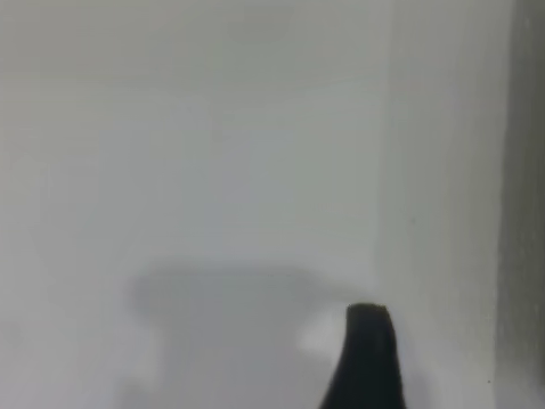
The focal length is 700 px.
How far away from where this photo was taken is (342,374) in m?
0.100

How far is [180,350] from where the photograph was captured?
379mm

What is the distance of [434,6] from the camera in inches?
16.40

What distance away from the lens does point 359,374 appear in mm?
99

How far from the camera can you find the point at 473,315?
1.263ft

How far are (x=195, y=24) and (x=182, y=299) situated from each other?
0.160m

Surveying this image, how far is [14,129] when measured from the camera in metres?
0.398

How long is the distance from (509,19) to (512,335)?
18.7 centimetres

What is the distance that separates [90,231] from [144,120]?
6.9 cm

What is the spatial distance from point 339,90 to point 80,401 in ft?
0.728

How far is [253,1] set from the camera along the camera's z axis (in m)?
0.415

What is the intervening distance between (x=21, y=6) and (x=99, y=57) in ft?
0.180

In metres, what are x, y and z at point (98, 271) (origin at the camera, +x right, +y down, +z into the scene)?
(-0.094, 0.036, 0.386)

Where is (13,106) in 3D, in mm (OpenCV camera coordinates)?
(-145, -55, 401)

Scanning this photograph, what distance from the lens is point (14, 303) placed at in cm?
38.2

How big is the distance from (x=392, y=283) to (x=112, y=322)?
0.505ft

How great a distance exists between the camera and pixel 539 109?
1.333 feet

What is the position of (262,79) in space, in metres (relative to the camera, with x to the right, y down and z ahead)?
(-0.006, -0.073, 0.407)
